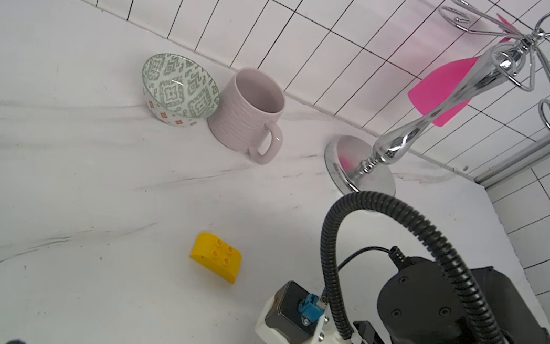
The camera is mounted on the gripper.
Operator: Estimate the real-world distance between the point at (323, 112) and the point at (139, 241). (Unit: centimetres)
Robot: approx. 49.1 cm
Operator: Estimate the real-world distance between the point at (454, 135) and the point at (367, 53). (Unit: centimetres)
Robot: approx. 30.7 cm
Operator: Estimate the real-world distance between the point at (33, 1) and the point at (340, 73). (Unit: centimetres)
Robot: approx. 54.0 cm
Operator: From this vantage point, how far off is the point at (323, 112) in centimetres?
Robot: approx. 76.6 cm
